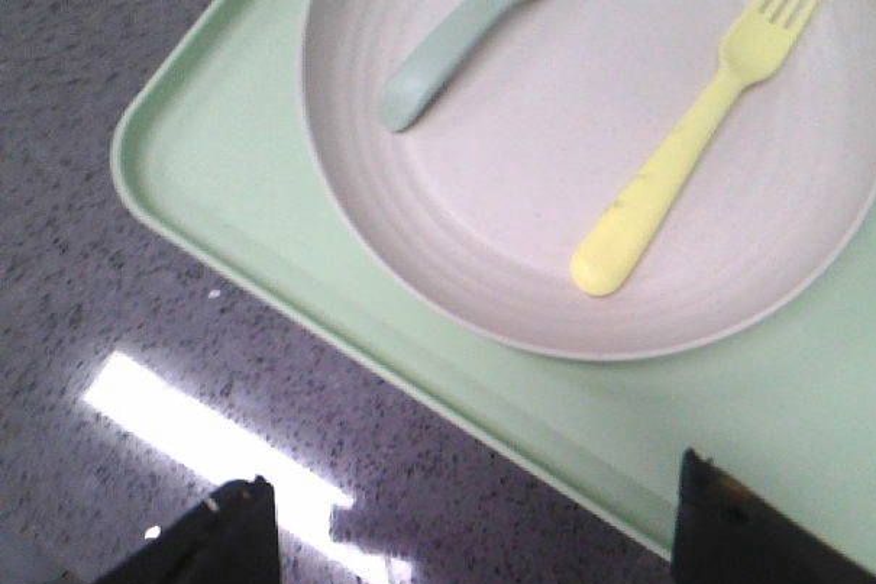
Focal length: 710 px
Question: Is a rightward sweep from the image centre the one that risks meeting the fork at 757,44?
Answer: yes

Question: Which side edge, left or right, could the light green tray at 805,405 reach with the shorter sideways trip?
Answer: right

